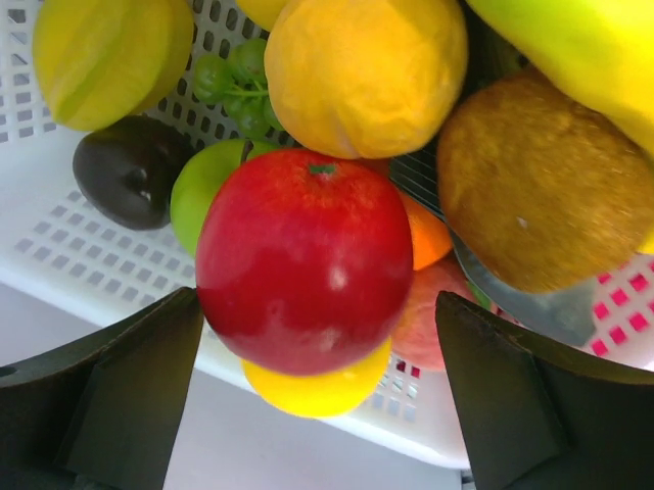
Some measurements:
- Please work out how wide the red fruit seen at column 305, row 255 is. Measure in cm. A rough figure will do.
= 7
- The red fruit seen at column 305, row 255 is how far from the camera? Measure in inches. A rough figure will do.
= 5
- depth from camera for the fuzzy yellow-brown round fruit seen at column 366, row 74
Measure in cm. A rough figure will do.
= 10
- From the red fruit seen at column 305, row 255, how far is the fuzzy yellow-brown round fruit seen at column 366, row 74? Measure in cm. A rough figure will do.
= 5
